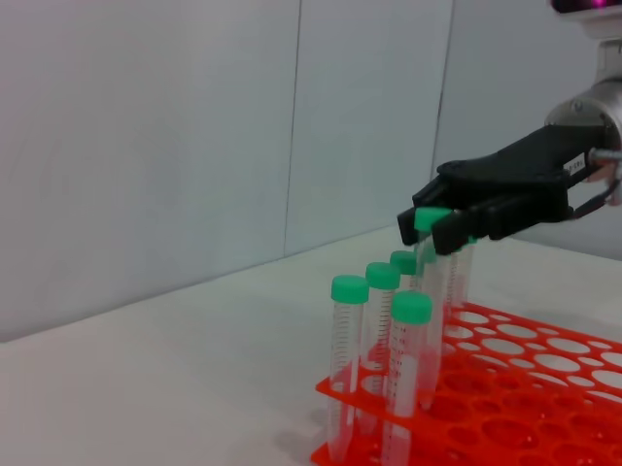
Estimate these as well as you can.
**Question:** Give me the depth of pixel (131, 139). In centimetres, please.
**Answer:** 54.0 centimeters

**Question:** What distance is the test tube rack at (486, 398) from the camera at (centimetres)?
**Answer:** 34.3 centimeters

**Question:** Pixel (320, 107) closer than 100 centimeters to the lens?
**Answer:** yes

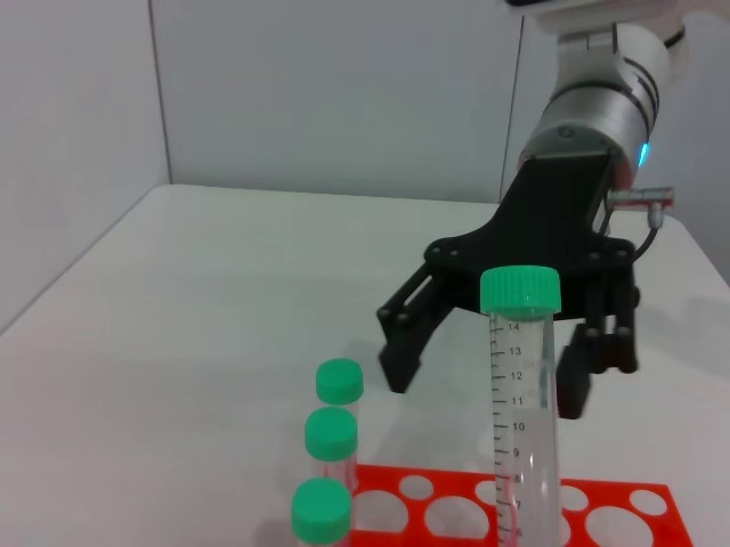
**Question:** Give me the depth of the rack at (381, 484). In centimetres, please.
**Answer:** 33.1 centimeters

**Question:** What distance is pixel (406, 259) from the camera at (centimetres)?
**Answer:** 64.8 centimeters

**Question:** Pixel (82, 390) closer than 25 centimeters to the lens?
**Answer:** no

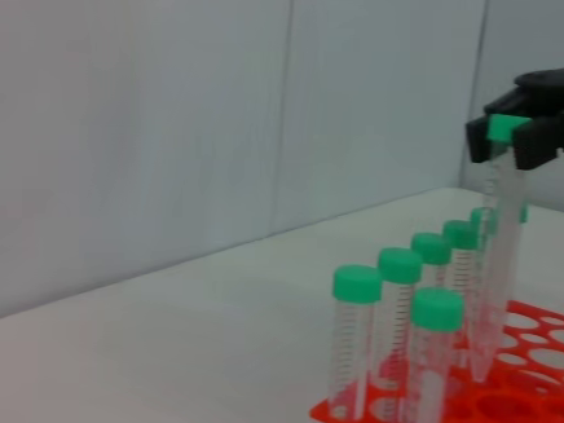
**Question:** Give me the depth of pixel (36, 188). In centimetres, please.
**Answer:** 55.0 centimeters

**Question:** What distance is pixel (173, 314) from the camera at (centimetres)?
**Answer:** 56.6 centimeters

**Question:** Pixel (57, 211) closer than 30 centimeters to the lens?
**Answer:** no

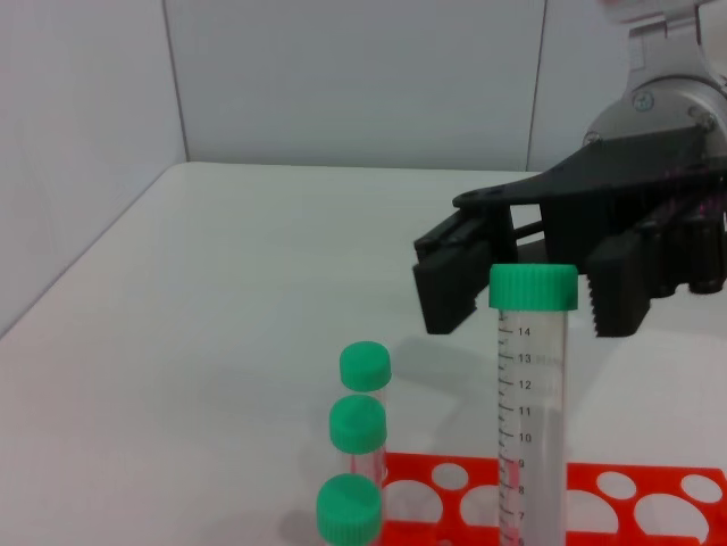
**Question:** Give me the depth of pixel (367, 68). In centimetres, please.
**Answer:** 70.5 centimeters

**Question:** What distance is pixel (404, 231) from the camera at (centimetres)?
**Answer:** 62.4 centimeters

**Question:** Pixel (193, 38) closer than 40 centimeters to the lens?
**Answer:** no

